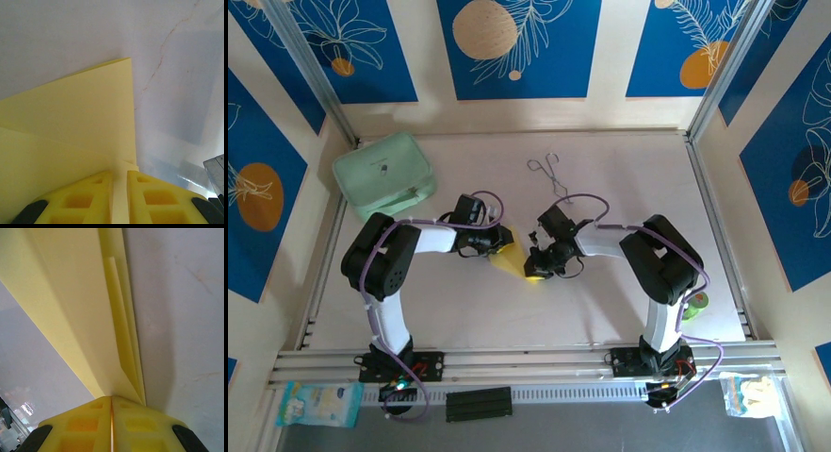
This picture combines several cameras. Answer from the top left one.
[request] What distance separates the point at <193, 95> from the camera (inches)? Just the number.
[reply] 6.4
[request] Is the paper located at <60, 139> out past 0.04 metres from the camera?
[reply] yes
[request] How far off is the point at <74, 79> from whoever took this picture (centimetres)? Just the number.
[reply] 6.6
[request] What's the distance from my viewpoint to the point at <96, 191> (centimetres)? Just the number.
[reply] 7.0
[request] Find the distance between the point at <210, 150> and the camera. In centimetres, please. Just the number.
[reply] 27.6
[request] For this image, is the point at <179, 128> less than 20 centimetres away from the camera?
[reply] yes
